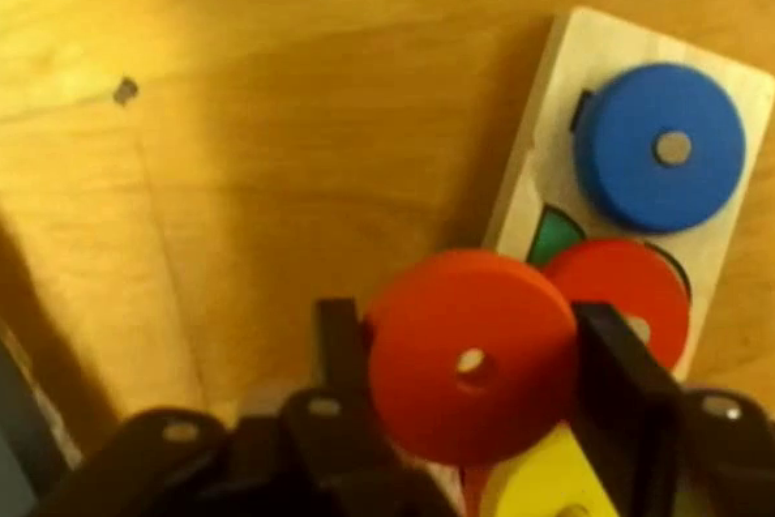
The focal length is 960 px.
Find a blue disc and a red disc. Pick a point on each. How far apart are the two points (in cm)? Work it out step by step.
Blue disc: at (663, 149), depth ≈ 20.7 cm
Red disc: at (621, 278), depth ≈ 20.8 cm
Offset in the image plane ≈ 2.9 cm
Depth offset = 20.8 - 20.7 = 0.1 cm
Straight-line distance = √(offset in the image plane² + depth offset²) = √(2.9² + 0.1²) = 2.9 cm
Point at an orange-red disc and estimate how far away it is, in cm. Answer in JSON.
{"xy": [433, 400], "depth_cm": 16.0}
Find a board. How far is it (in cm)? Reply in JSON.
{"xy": [740, 86], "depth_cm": 21.9}
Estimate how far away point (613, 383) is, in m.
0.147
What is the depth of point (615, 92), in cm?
20.7
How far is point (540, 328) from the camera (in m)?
0.159
